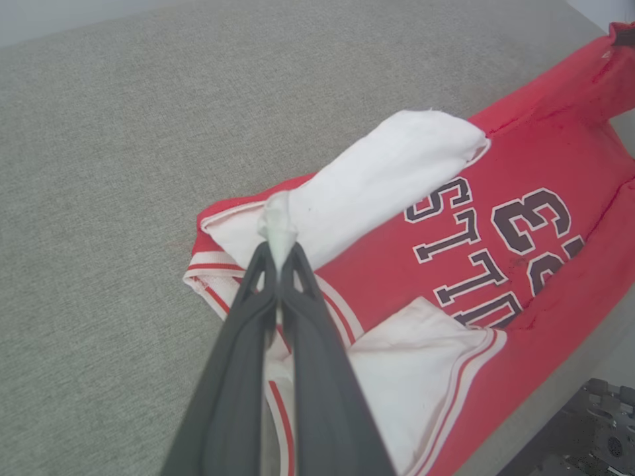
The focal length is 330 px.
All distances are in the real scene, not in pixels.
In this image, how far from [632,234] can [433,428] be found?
0.867 feet

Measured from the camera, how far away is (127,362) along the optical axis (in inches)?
7.03

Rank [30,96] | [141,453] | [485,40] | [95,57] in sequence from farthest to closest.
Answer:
[485,40], [95,57], [30,96], [141,453]

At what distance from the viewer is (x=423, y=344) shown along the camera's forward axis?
21.2cm

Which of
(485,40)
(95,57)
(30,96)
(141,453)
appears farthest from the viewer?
(485,40)

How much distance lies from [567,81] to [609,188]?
0.377 feet

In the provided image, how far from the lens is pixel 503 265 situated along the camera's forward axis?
0.26 meters

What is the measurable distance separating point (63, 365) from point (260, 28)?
1.116ft

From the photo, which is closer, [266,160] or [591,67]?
[266,160]

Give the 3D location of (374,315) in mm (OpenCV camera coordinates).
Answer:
(37, 51, 221)

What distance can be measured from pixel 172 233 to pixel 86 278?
0.06m

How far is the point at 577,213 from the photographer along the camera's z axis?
0.989ft

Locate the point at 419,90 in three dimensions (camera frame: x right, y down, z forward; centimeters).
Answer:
(9.8, -14.4, 31.5)

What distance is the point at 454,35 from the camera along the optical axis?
370 millimetres

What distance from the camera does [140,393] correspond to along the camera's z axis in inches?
6.89

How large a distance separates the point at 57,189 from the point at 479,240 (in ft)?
1.04

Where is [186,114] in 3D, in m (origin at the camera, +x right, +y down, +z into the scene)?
(-0.108, -0.103, 0.256)

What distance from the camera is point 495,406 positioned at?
0.717ft

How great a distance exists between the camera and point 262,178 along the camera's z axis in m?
0.24

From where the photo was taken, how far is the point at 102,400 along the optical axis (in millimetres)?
169

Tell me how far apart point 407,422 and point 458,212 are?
0.520ft

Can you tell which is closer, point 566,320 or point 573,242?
point 566,320

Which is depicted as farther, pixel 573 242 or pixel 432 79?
pixel 432 79
